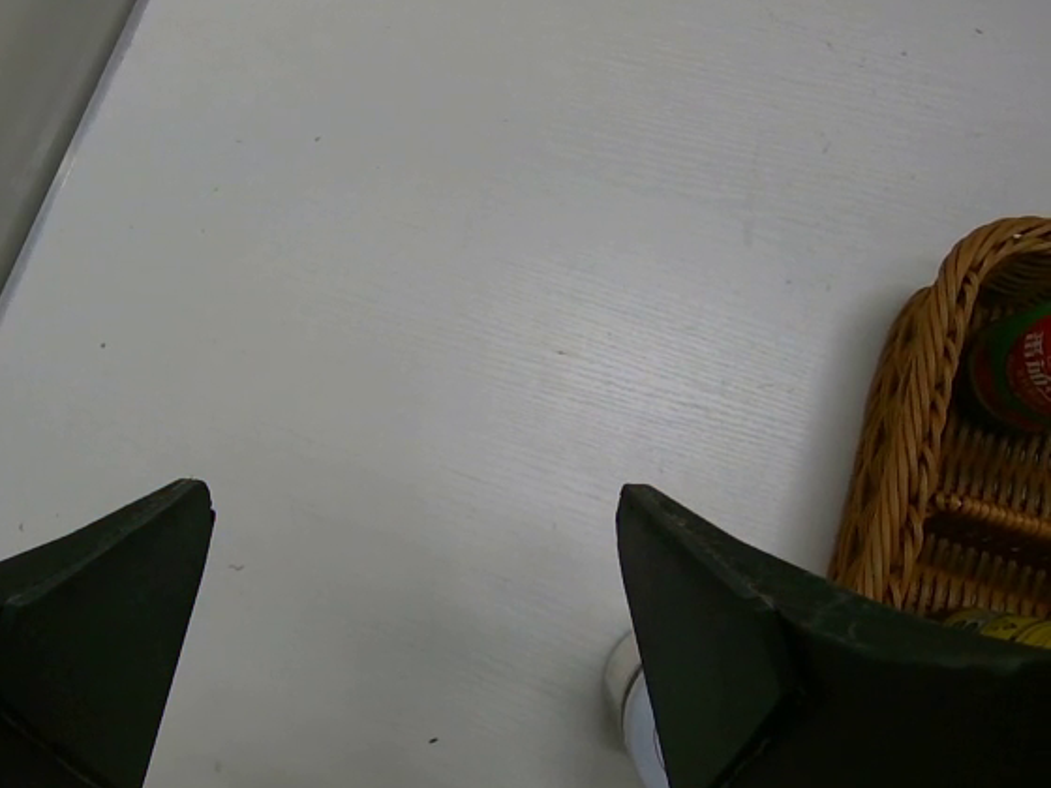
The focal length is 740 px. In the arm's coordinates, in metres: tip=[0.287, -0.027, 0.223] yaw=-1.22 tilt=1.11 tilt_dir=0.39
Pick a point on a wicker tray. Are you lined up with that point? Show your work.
Wicker tray: pixel (944, 530)
Where the gripper would land if lowered straight down: (467, 546)
Gap right in the picture ~ 0.204 m
Gap up in the picture ~ 0.003 m
Picture right, in the arm's axes = (cos(yaw), sin(yaw)) = (cos(-1.22), sin(-1.22)) = (0.344, -0.939)
Picture up, in the arm's axes = (-sin(yaw), cos(yaw)) = (0.939, 0.344)
Move = gap right * picture right + gap up * picture up = 0.204 * (0.344, -0.939) + 0.003 * (0.939, 0.344) = (0.073, -0.191) m
New position = tip + move = (0.287, -0.027) + (0.073, -0.191) = (0.360, -0.218) m
Length of the move = sqrt(0.073**2 + (-0.191)**2) = 0.204 m
Lined up (within 0.02 m)? 0.204 >= 0.02, so no
